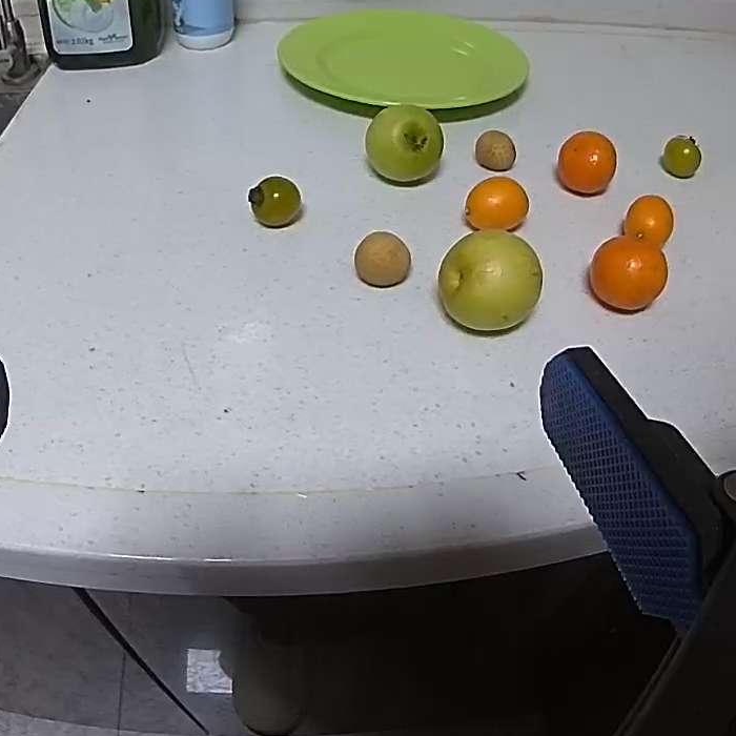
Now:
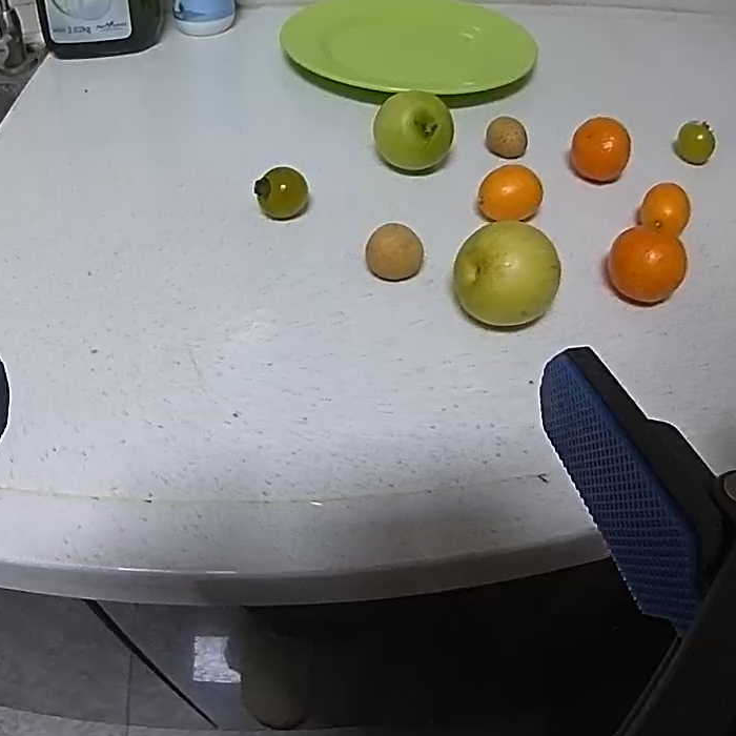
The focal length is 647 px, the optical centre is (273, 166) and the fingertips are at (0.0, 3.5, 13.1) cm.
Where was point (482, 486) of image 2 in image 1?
[461, 482]
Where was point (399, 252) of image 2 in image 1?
[387, 259]
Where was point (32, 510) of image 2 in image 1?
[29, 499]
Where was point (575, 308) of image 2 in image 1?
[557, 315]
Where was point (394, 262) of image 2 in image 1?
[382, 268]
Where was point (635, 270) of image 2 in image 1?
[616, 279]
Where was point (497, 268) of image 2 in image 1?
[480, 274]
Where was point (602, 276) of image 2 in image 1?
[584, 284]
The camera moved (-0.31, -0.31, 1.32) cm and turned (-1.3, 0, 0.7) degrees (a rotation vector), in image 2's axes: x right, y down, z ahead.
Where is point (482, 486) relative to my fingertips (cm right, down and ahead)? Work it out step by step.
In image 1: (461, 482)
Lens distortion: too large to triangulate
Depth by eye ≈ 22.0 cm
Right of the camera ≈ 8.1 cm
Down from the camera ≈ 12.4 cm
Offset = (right, down, depth) - fingertips = (8.1, 12.4, 22.0) - (0.0, 3.5, 13.1) = (8.1, 8.9, 8.9) cm
Would closing now pinch that exact spot? no
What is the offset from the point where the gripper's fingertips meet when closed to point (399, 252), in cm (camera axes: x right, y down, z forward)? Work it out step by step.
In image 1: (387, 259)
Lens distortion: small
Without the rotation = (387, 259) rotated by (1.3, 0, -0.7) degrees = (388, 243)
Parallax in x = 388 - 399 = -11 px
Pixels from centre = 388 - 273 = 115 px
Depth = (focal length × move right - pixels from centre × move ahead) / parallax = (647 × (-0.31) - 115 × 1.32) / (-11) = (-200.57 - 151.8) / (-11) = -352.37 / (-11) = 32.0 cm
Right of the camera ≈ 6.4 cm
Down from the camera ≈ 4.3 cm
Offset = (right, down, depth) - fingertips = (6.4, 4.3, 32.0) - (0.0, 3.5, 13.1) = (6.4, 0.8, 18.9) cm
Would closing now pinch that exact spot? no
